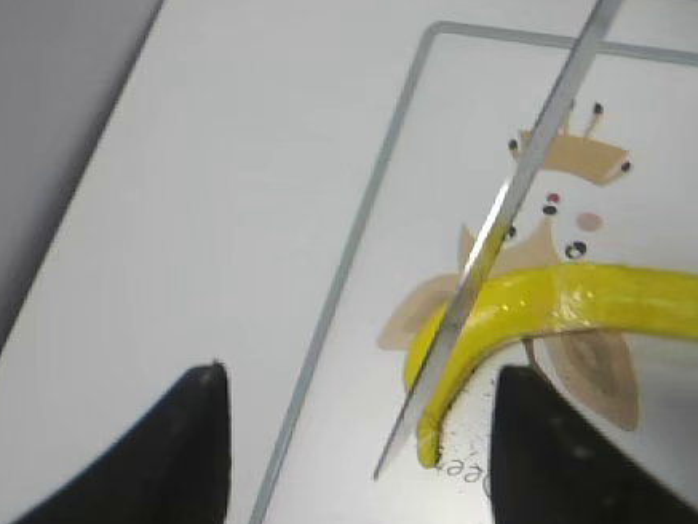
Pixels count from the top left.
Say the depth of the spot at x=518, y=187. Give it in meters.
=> 0.419
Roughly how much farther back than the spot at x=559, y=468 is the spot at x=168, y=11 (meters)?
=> 0.438
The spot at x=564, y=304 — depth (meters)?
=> 0.374
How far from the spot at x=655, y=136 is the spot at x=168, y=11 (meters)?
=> 0.327
